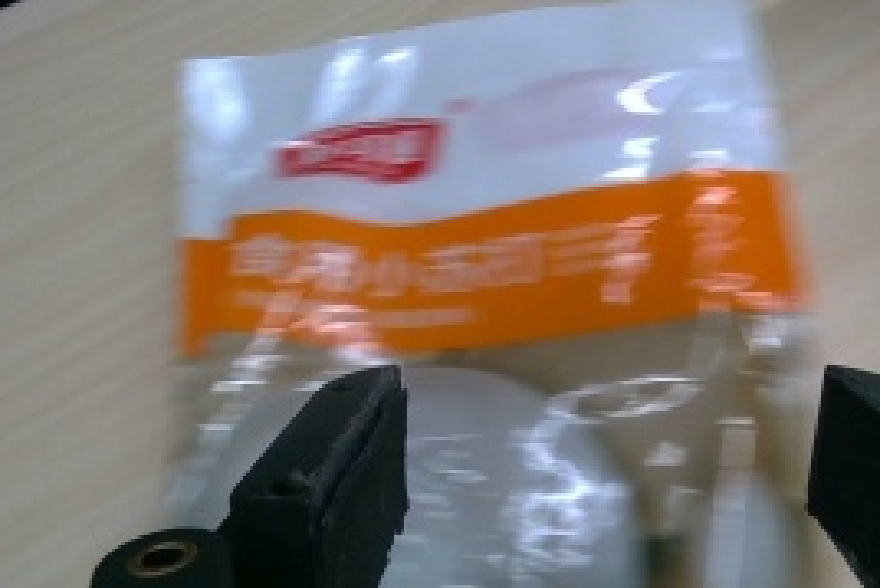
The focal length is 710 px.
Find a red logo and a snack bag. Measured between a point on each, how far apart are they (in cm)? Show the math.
Red logo: at (375, 149), depth ≈ 19.1 cm
Snack bag: at (487, 202), depth ≈ 17.8 cm
Difference across the image ≈ 3.6 cm
Depth difference = 19.1 − 17.8 = 1.3 cm
Distance = √(difference across the image² + depth difference²) = √(3.6² + 1.3²) = 3.8 cm
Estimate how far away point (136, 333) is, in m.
0.200
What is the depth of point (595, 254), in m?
0.164
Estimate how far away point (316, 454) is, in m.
0.074
